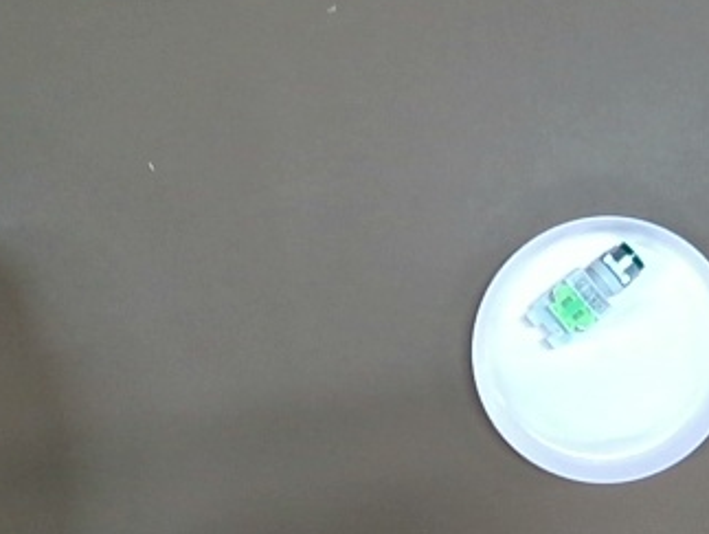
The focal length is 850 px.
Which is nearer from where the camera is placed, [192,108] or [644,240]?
[644,240]

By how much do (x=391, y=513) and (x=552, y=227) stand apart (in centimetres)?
23.4

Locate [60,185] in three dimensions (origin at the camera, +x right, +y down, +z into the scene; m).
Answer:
(-0.205, -0.055, 0.642)

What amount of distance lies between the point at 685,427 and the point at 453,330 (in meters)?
0.177

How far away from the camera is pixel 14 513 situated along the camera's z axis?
65.1cm

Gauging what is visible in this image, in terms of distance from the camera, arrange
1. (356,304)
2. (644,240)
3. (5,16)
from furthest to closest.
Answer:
1. (5,16)
2. (356,304)
3. (644,240)

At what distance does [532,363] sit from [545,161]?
141mm

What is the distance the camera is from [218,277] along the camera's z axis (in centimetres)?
62.4

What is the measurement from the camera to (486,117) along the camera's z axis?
0.592 metres

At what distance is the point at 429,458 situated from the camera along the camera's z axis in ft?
1.967

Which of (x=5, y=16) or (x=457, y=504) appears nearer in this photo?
(x=457, y=504)

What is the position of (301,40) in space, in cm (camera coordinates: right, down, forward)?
(-3.3, -15.3, 61.3)

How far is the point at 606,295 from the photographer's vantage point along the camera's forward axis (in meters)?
0.554

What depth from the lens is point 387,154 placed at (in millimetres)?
604

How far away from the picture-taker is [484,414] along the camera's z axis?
593mm

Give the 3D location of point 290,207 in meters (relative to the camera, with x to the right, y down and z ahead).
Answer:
(-0.042, -0.040, 0.615)

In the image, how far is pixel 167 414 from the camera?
630 mm

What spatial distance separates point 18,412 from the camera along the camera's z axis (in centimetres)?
64.9

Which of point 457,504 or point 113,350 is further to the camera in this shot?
point 113,350

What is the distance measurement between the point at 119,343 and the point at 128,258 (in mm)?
62

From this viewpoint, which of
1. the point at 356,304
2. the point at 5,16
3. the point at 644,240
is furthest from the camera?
the point at 5,16

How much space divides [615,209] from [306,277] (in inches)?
8.73

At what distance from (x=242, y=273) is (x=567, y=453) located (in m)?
0.263
